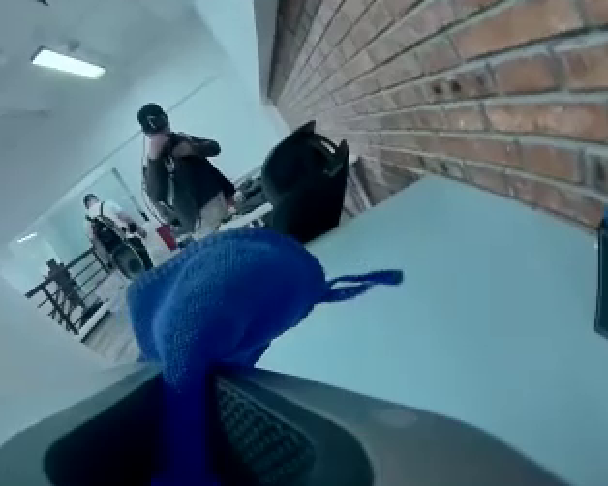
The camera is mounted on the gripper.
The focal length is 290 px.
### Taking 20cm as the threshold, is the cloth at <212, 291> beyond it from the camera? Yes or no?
No

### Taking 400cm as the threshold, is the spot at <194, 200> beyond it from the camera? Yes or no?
No

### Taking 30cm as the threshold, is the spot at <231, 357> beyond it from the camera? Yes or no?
No

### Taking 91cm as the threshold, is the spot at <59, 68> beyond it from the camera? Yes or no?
Yes

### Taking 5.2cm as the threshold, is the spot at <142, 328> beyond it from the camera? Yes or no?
Yes

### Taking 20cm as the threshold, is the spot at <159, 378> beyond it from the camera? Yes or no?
No

